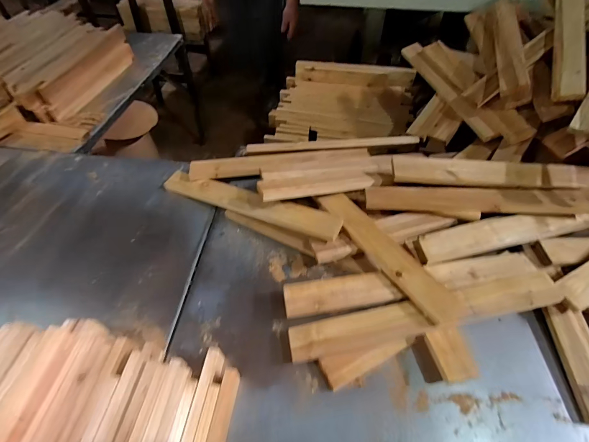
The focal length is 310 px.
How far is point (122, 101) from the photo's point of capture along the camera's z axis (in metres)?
1.188

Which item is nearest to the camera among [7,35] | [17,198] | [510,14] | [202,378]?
[202,378]

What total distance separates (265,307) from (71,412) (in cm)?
36.1

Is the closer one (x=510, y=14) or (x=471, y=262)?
(x=471, y=262)

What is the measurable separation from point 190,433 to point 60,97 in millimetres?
1164

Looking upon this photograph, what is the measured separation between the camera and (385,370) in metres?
0.574

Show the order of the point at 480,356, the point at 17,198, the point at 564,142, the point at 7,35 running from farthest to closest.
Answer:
the point at 7,35 → the point at 17,198 → the point at 564,142 → the point at 480,356

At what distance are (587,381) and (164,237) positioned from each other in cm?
90.7

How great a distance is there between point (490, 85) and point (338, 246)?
26.30 inches

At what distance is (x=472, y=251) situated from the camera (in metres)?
0.664

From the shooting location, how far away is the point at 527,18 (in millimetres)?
1074

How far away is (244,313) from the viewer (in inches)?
25.67

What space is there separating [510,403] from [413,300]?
234 millimetres

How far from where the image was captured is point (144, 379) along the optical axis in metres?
0.523

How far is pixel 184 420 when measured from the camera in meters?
0.486

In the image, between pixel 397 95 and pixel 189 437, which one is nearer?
pixel 189 437

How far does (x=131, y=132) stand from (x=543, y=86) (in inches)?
67.11

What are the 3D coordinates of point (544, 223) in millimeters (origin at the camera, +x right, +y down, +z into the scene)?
(571, 6, 713)

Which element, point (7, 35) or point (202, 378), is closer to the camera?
point (202, 378)

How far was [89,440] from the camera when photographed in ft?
1.570

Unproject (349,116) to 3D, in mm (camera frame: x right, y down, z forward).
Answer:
(224, -430, 1282)

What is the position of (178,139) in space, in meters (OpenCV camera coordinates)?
(-0.762, -0.539, 2.059)

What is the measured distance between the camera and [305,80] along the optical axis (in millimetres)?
1422
